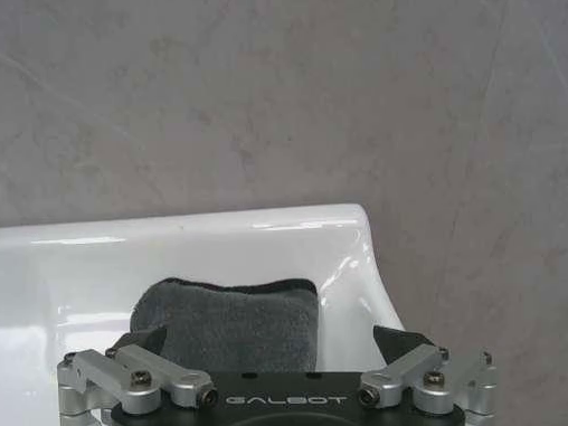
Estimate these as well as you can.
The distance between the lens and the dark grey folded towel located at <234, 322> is 239 millimeters.
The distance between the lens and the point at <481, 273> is 374 millimeters.
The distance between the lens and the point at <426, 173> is 319 millimeters.
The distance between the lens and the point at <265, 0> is 248 millimeters.
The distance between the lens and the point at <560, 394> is 474 millimeters.
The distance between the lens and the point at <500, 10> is 272 millimeters.
